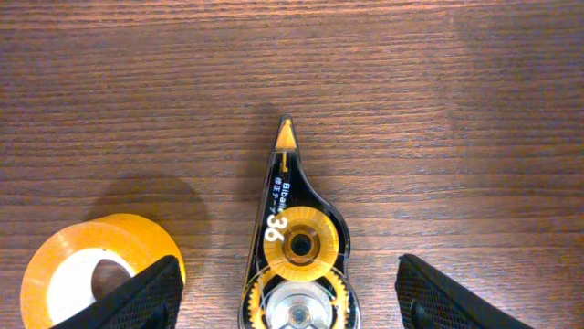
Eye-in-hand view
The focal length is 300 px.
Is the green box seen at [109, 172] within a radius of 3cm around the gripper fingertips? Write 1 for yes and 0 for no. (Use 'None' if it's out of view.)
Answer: None
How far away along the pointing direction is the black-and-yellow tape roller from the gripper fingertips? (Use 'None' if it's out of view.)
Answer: 1.5cm
